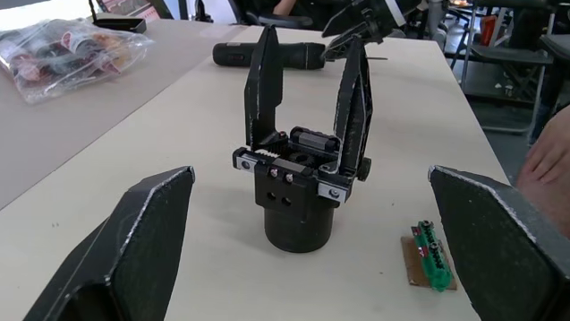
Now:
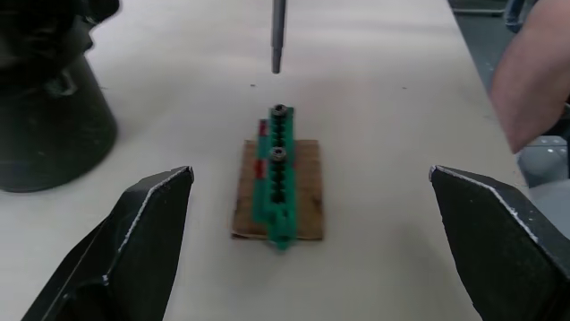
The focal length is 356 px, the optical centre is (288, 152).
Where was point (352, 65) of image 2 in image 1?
hidden
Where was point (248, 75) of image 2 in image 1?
[389, 198]
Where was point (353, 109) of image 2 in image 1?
hidden
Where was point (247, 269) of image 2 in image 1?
[423, 300]
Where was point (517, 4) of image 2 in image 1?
[537, 130]
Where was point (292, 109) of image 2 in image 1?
[432, 223]
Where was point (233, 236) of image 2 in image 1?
[411, 284]
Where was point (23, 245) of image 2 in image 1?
[309, 280]
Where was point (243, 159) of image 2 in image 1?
[405, 246]
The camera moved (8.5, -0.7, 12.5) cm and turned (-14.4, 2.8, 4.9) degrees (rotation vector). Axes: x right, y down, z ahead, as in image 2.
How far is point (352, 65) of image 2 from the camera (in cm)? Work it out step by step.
Same point in image 1: hidden, so can't triangulate
Depth ~ 16.7 cm
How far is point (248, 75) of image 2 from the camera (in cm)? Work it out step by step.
Same point in image 1: (389, 198)
Lens distortion: small
With the camera's turn undone = (389, 198) rotated by (14.4, -2.8, -4.9) degrees = (370, 100)
Shift in x = 370 - 248 = 122 px
Pixels from centre = 370 - 288 = 82 px
Depth = (focal length * move right - pixels from centre * move ahead) / shift = (356 * 8.5 - 82 * 12.5) / 122 = (3026 - 1025) / 122 = 2001 / 122 = 16.4 cm
